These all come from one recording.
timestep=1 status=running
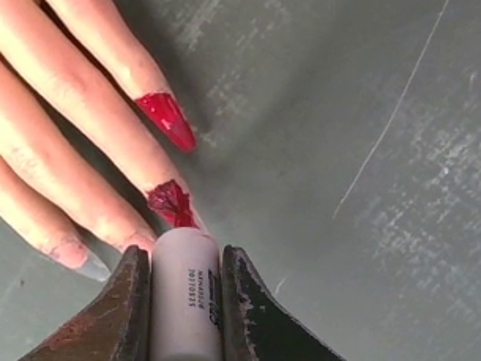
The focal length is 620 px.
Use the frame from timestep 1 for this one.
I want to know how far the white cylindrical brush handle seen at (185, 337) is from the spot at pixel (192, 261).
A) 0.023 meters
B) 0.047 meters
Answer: A)
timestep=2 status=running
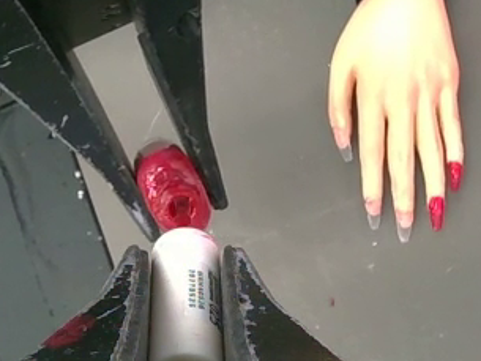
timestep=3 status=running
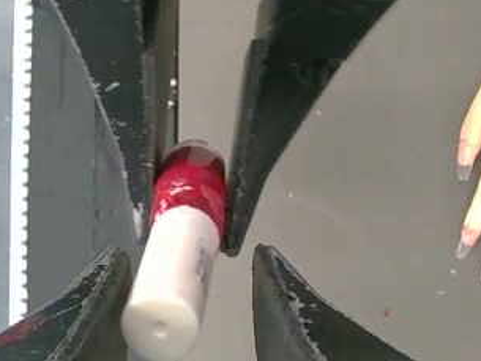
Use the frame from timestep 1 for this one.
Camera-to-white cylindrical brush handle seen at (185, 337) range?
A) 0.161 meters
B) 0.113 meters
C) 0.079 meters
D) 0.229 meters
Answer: B)
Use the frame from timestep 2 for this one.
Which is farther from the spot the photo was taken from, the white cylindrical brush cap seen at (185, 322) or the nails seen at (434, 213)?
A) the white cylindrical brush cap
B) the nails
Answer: B)
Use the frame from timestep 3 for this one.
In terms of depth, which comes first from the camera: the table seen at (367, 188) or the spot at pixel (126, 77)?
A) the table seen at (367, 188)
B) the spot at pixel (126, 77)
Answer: B)
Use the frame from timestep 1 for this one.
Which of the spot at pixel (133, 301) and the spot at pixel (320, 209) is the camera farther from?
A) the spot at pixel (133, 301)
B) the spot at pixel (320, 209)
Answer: B)
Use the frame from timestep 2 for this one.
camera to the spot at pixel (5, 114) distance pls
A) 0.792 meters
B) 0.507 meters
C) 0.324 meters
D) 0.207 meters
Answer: B)
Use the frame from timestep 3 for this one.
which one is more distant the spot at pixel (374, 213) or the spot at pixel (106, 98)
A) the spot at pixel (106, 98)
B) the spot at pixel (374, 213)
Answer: B)
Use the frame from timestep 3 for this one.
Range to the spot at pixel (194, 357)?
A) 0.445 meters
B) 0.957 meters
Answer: A)
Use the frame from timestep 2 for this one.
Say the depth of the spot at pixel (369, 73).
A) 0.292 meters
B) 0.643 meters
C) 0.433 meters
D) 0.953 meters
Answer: C)
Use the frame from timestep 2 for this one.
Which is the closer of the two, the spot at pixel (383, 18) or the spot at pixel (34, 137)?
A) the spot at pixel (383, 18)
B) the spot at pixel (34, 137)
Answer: A)
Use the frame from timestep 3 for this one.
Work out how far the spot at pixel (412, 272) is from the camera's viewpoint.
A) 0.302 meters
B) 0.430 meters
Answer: B)
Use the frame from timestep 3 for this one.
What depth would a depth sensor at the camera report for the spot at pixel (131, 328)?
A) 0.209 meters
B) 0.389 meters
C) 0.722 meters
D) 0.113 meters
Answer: D)
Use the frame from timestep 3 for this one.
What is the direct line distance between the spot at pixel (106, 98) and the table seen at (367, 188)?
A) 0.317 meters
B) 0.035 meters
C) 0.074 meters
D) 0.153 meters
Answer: A)
